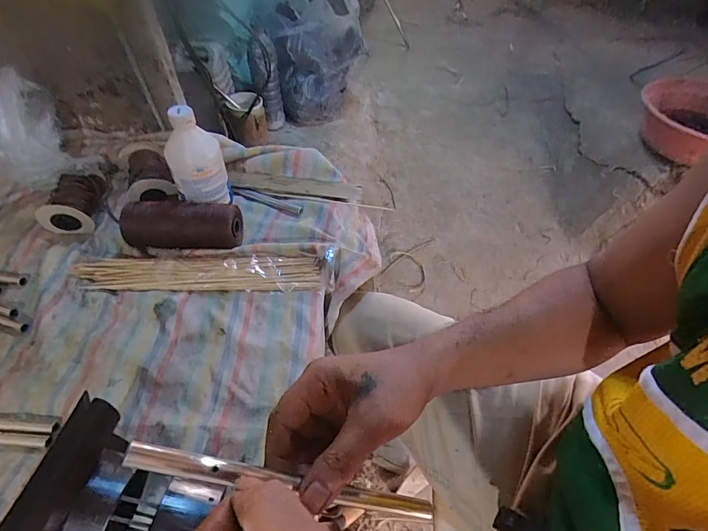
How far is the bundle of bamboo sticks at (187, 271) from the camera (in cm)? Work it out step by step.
Edge pixels: (74, 272), (329, 272)
Physical size ≈ 34.3 cm
Size in the image = 329 - 74 = 255 px
Focal length ≈ 410 px
Distance from the camera = focal length × physical size / size in the image = 410 × 34.3 / 255 = 55.1 cm
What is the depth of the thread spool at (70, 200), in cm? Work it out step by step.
Edge pixels: (36, 209), (100, 209)
Physical size ≈ 9.3 cm
Size in the image = 100 - 36 = 64 px
Distance from the camera = focal length × physical size / size in the image = 410 × 9.3 / 64 = 59.6 cm
